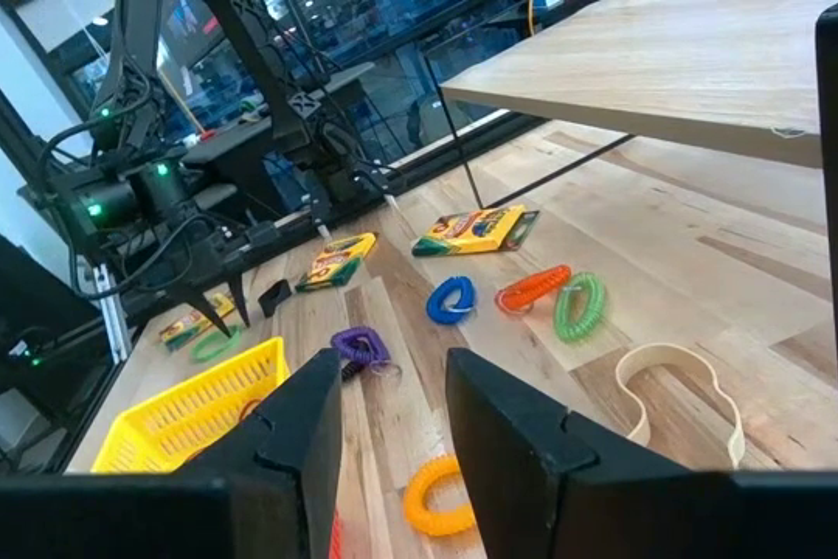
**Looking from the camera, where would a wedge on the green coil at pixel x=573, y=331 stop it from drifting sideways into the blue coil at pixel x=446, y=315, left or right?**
left

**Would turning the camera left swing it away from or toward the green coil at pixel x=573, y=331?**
away from

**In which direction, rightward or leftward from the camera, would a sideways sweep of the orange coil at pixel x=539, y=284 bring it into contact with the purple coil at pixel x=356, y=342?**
leftward

